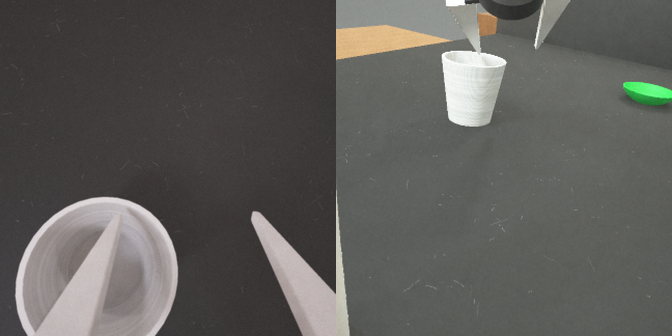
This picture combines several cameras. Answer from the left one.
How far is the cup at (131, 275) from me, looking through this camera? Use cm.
approximately 20.0 cm
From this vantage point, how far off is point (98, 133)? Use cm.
approximately 24.1 cm
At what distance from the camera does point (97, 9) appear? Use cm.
approximately 29.6 cm
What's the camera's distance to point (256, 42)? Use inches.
approximately 13.1 in
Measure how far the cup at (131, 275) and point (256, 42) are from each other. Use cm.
approximately 33.6 cm
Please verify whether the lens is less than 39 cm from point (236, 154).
yes
